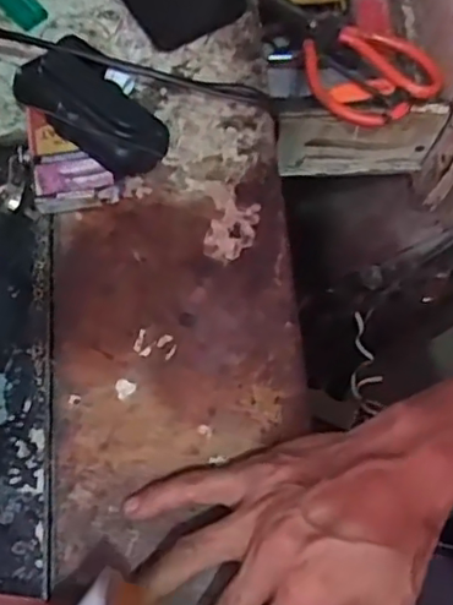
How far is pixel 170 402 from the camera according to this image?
408mm

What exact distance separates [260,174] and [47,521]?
0.253 m

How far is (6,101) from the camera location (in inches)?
18.71

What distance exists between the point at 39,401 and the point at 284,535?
0.163 m

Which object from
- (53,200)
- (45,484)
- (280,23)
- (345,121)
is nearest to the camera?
(45,484)

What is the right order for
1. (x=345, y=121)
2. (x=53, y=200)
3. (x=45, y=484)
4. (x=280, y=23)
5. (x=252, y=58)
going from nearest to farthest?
(x=45, y=484)
(x=53, y=200)
(x=252, y=58)
(x=345, y=121)
(x=280, y=23)

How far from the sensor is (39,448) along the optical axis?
15.57 inches

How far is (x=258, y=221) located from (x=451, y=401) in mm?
163

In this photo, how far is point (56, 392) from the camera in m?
0.410

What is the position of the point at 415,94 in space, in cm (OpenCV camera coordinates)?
(15.3, -16.9, 57.8)

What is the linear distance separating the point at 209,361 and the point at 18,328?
0.119 meters

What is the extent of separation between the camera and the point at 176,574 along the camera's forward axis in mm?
348

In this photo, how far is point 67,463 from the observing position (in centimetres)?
39.4

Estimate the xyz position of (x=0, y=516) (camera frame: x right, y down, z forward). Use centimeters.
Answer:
(-12.6, 11.9, 38.0)

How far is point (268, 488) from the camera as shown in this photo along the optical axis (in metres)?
0.361

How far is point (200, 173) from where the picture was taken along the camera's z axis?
1.517 feet

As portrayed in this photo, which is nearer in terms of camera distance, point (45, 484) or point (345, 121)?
point (45, 484)

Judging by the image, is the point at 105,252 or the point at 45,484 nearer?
the point at 45,484

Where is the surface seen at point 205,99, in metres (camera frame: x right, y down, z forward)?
(-0.015, -0.140, 0.481)

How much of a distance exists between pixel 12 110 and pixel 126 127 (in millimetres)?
96

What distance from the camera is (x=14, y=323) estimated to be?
0.422 m

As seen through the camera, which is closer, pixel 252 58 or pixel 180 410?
pixel 180 410

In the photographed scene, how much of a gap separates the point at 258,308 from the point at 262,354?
0.030 metres
